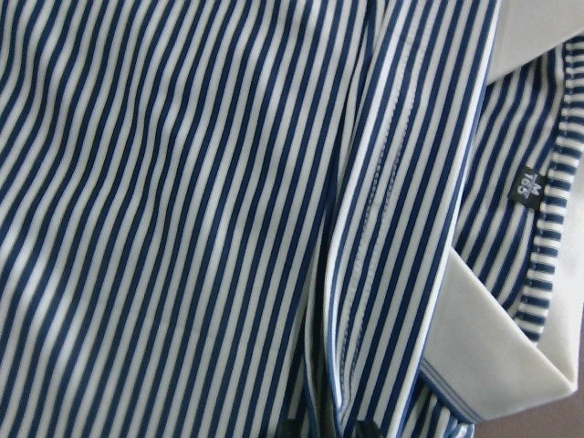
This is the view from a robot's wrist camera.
Could you estimate how far the surface at (94, 372) is from the camera? Use millimetres. Return JSON.

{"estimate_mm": 153}

Quick one: depth of the surface at (380, 16)? Use millimetres. Return JSON.

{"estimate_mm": 172}

At what distance from the camera does the surface at (188, 409) appear? Use millimetres. Return JSON.

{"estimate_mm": 154}

Tell me if the surface at (34, 150) is nearer to the camera than 90 mm. Return JSON.

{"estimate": false}

How far is the surface at (380, 16) away from the surface at (94, 372)? Use millimetres. Return JSON.

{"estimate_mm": 176}

